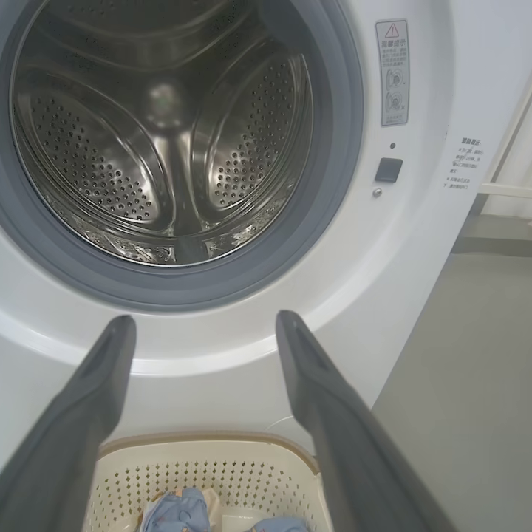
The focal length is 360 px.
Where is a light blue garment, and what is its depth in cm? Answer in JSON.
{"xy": [177, 514], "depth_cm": 40.9}
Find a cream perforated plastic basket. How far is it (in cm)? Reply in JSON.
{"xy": [260, 471], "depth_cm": 48.9}
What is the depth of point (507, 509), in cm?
55.8
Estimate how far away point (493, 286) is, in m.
1.197
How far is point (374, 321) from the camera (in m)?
0.428
